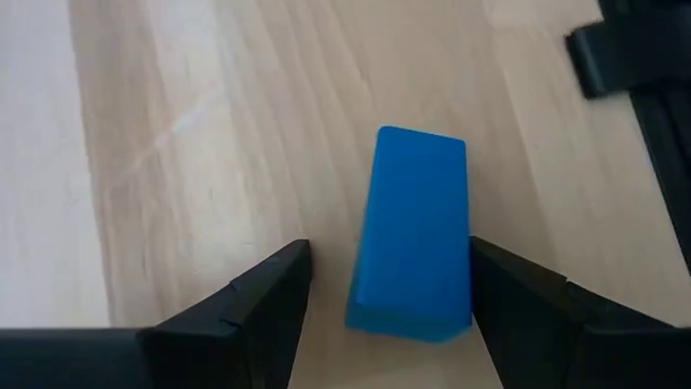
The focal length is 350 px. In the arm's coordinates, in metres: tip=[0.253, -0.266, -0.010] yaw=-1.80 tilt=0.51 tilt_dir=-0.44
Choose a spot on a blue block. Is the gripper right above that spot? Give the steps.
Blue block: at (414, 229)
Where the gripper would land: (380, 259)
Offset right in the image: about 0.005 m
Offset up in the image: about 0.008 m
Image right, in the arm's axes = (cos(yaw), sin(yaw)) = (cos(-1.80), sin(-1.80)) = (-0.227, -0.974)
Image up, in the arm's axes = (-sin(yaw), cos(yaw)) = (0.974, -0.227)
Move = offset right * image right + offset up * image up = 0.005 * (-0.227, -0.974) + 0.008 * (0.974, -0.227) = (0.007, -0.007) m
Target = tip + move = (0.253, -0.266) + (0.007, -0.007) = (0.260, -0.273) m
Distance to move = sqrt(0.007^2 + (-0.007)^2) = 0.010 m
Lined up (within 0.02 m)? 0.010 < 0.02, so yes
